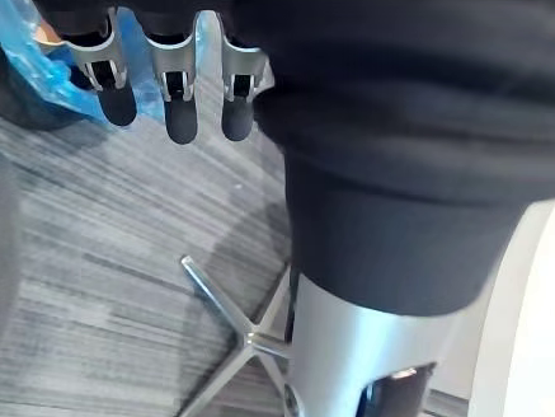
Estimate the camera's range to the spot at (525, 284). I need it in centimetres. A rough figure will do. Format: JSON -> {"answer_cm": 31}
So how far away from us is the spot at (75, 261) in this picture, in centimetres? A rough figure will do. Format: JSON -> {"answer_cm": 61}
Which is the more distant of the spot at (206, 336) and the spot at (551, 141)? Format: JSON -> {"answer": "spot at (206, 336)"}
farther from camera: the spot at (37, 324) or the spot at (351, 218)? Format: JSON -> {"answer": "spot at (37, 324)"}
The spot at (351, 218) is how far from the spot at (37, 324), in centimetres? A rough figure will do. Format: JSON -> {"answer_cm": 66}
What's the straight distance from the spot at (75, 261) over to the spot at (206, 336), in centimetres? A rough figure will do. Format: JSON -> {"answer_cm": 32}
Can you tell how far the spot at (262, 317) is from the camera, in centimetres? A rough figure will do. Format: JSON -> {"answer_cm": 86}
